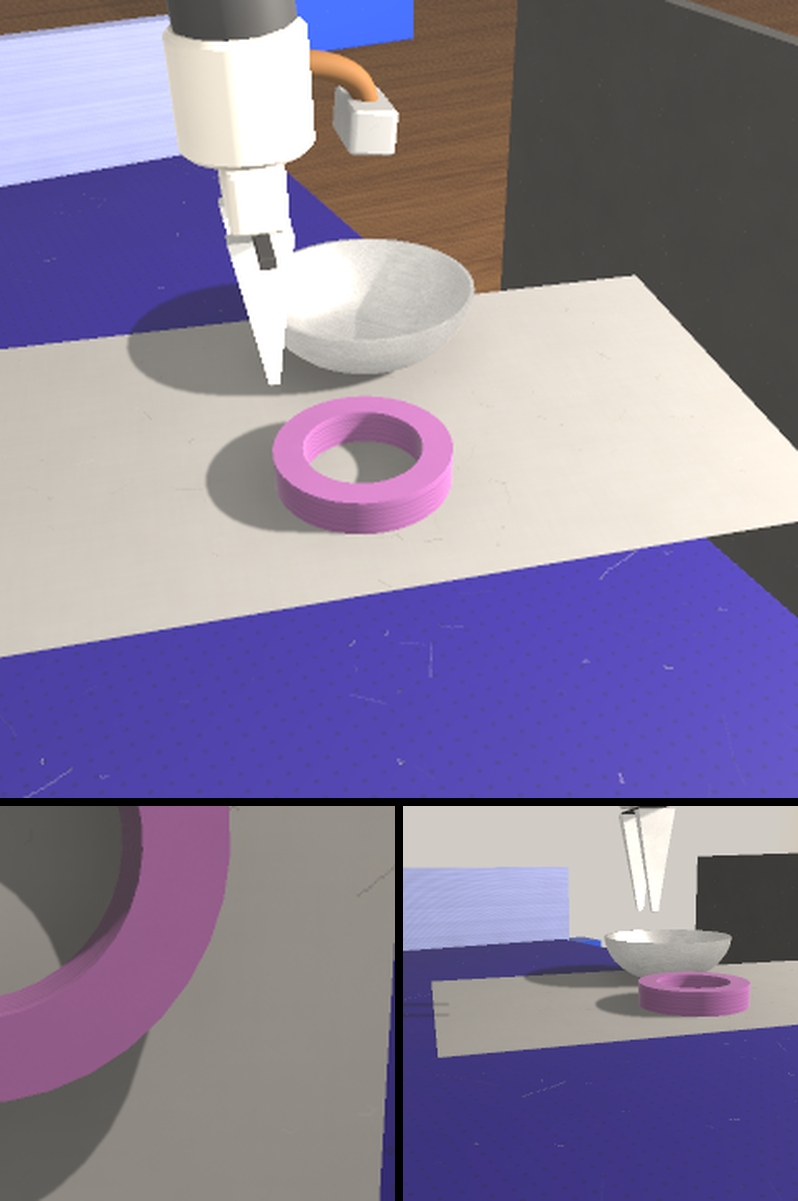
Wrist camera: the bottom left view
Where along the depth axis is the spot at pixel (x=182, y=1076), counting from the camera?
1. 23.5 cm
2. 16.6 cm
3. 33.1 cm
Answer: 1
i need the depth for the spot at pixel (x=86, y=897)
1. 39.7 cm
2. 71.9 cm
3. 22.0 cm
Answer: 3
How far from the spot at pixel (x=182, y=1076) is the spot at pixel (x=306, y=933)?
1. 4.6 cm
2. 21.4 cm
3. 12.9 cm
4. 7.7 cm
Answer: 1
